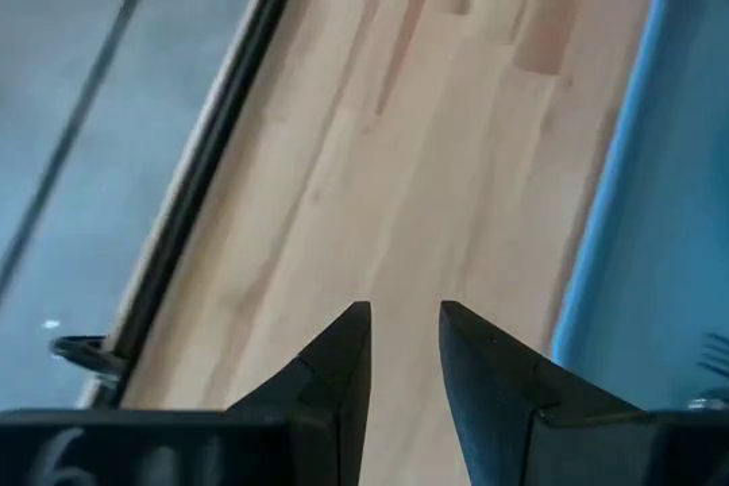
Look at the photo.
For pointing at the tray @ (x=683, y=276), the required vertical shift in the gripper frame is down.
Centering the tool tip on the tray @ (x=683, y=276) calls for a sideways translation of 21.6 centimetres right.
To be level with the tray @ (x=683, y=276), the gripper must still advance 19.2 centimetres.
